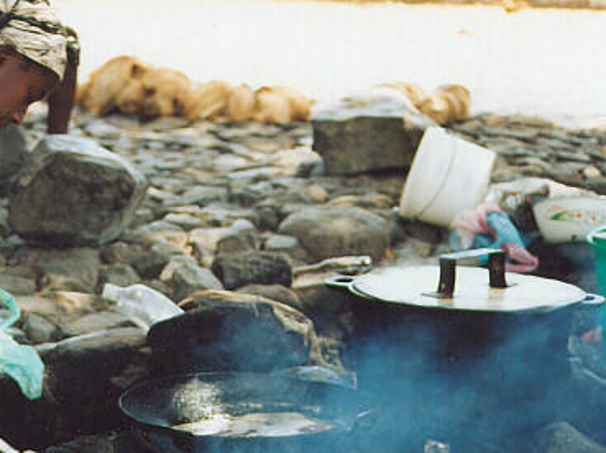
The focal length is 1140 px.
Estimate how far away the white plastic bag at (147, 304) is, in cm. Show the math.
Opposite edges: (102, 289), (184, 312)
Real span ≈ 37.4 cm
Apparent span = √((184 − 102)² + (312 − 289)²) = 85 px
Depth = focal length × real span ÷ apparent span = 1140 × 37.4 ÷ 85 = 501.6 cm
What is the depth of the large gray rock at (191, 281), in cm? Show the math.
Opposite edges: (159, 280), (220, 280)
Real span ≈ 29.9 cm
Apparent span = 220 − 159 = 61 px
Depth = focal length × real span ÷ apparent span = 1140 × 29.9 ÷ 61 = 558.8 cm
